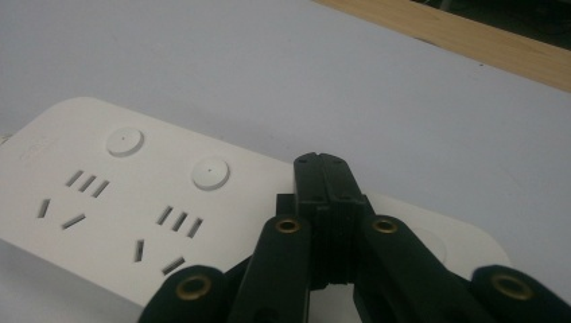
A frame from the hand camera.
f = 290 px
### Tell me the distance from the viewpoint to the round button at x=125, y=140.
122 mm.

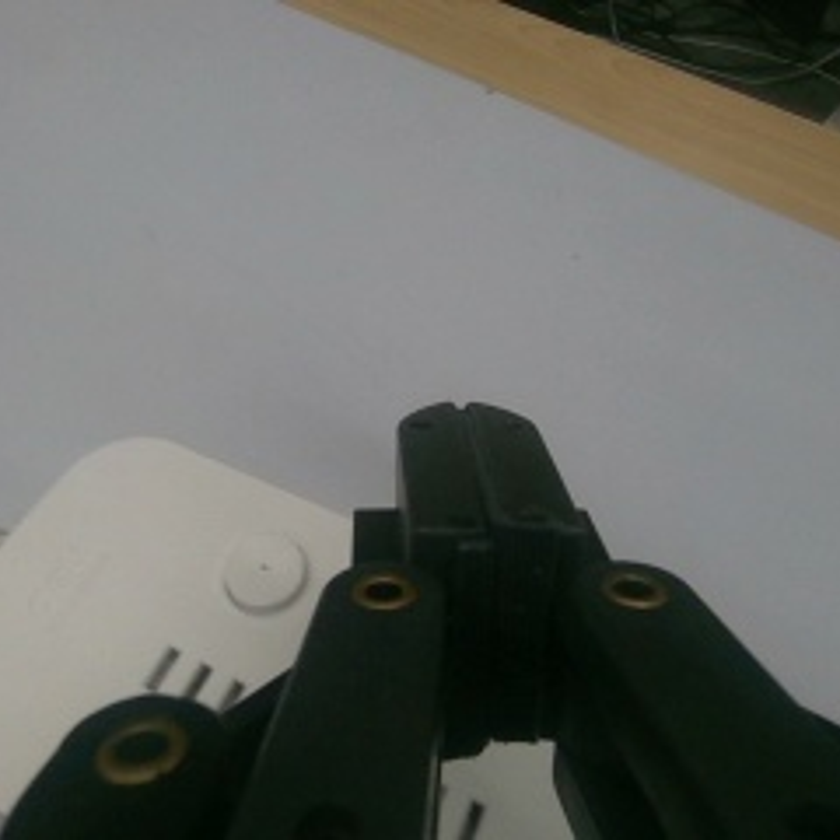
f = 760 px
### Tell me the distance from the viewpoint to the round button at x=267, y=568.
133 mm.

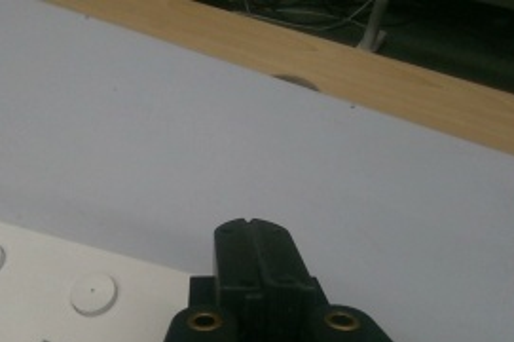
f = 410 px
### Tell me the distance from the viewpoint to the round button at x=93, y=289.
132 mm.

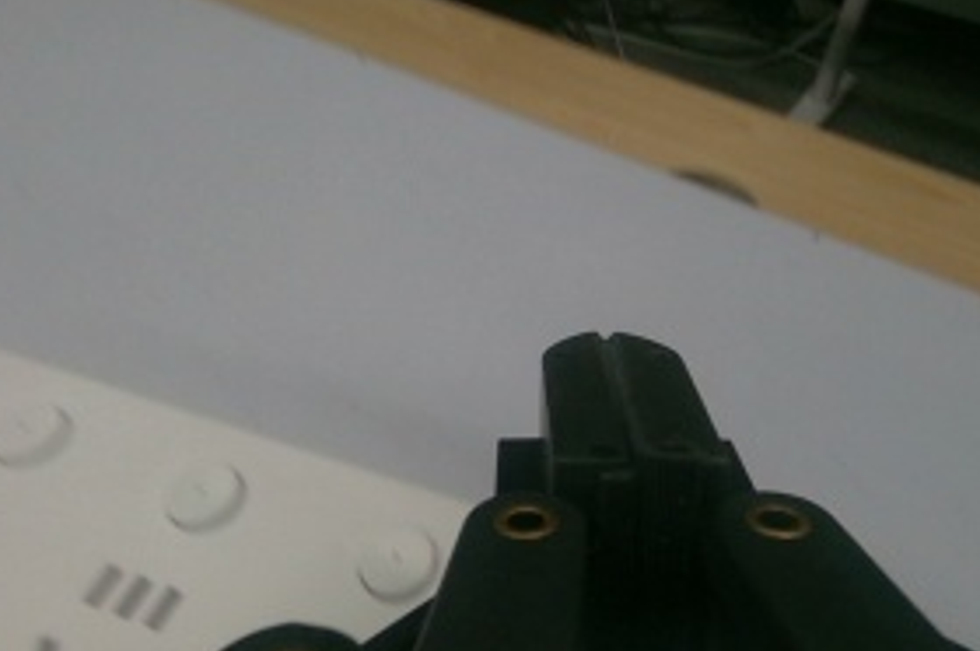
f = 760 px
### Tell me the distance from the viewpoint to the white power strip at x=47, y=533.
130 mm.

